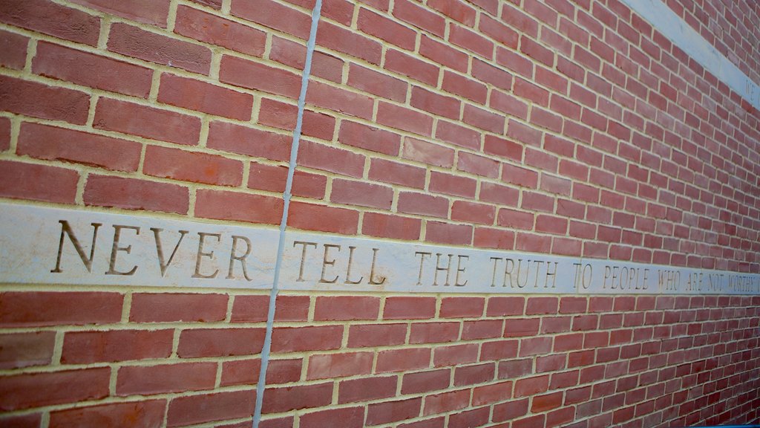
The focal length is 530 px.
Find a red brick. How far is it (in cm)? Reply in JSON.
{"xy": [77, 147], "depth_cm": 84.1}
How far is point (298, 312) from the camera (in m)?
1.060
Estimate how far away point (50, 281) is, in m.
0.821
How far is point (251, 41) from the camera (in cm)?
98.8
